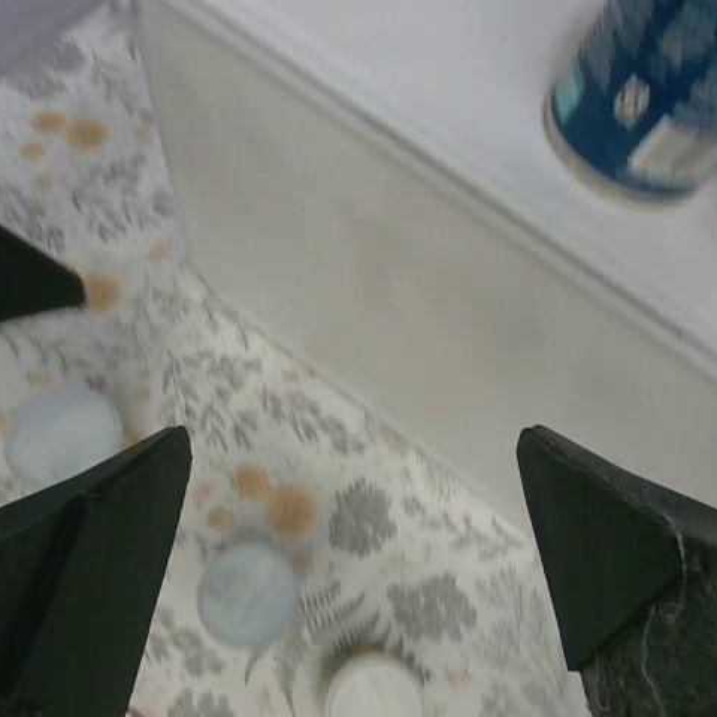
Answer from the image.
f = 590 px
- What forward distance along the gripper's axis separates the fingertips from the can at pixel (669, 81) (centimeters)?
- About 13.5 cm.
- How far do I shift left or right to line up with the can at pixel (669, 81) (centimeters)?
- Approximately 11.5 cm to the right.
